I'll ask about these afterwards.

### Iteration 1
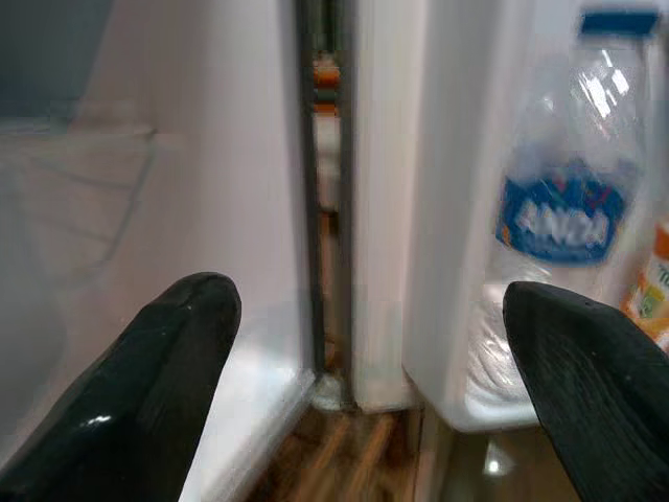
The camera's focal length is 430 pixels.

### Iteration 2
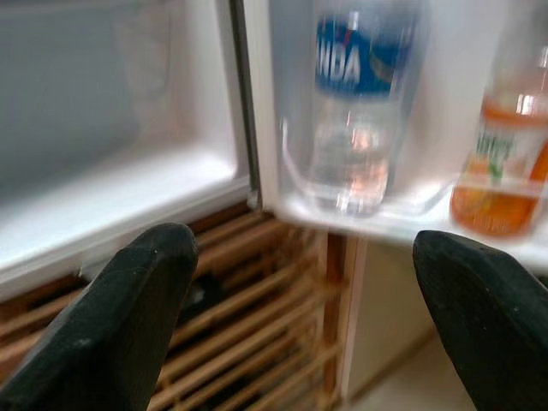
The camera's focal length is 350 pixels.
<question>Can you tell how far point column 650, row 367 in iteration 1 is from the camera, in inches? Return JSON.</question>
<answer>{"value_in": 2.4}</answer>
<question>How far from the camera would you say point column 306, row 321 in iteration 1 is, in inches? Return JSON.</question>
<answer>{"value_in": 13.0}</answer>
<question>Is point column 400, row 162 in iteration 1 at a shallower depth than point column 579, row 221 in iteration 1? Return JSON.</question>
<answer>{"value": false}</answer>
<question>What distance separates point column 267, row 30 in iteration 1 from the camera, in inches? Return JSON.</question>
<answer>{"value_in": 9.3}</answer>
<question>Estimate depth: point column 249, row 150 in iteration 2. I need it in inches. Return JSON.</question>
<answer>{"value_in": 16.3}</answer>
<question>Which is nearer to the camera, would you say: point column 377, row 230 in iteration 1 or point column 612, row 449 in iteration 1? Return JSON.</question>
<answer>{"value": "point column 612, row 449 in iteration 1"}</answer>
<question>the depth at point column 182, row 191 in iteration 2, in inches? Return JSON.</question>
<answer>{"value_in": 15.4}</answer>
